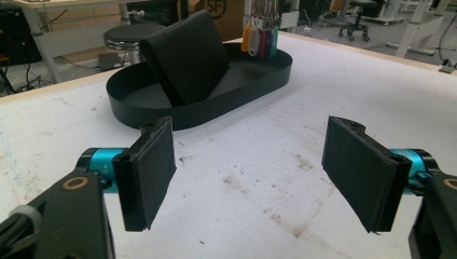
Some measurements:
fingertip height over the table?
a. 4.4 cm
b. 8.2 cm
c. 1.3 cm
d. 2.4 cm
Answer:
b
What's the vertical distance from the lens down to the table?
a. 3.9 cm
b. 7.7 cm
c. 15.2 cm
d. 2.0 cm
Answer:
c
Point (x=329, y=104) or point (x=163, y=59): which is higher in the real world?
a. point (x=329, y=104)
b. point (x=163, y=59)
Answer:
b
